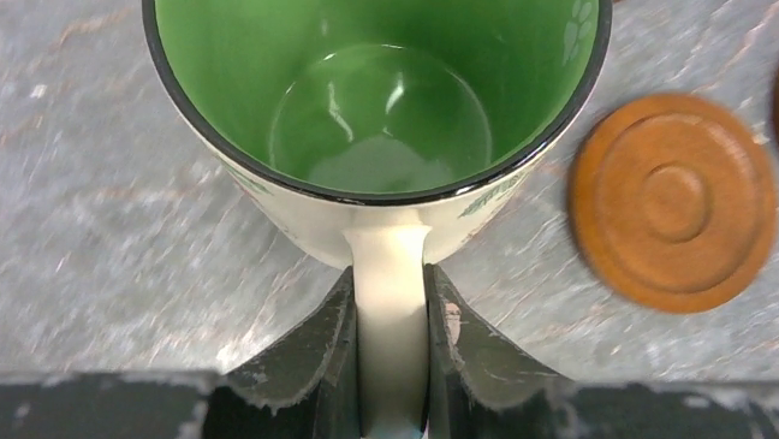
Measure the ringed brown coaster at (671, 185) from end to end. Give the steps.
Real size: about 10.7 cm
Opposite edges: (664, 96), (681, 313)
Size in the image = sqrt((681 - 664)^2 + (313 - 96)^2) = 218 px
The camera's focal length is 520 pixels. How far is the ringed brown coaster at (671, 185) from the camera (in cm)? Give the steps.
Depth = focal length * real size / size in the image = 520 * 10.7 / 218 = 25.5 cm
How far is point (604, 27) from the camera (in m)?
0.112
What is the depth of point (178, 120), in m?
0.240
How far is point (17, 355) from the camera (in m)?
0.226
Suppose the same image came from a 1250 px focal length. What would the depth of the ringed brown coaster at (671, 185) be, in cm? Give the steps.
Depth = focal length * real size / size in the image = 1250 * 10.7 / 218 = 61.4 cm
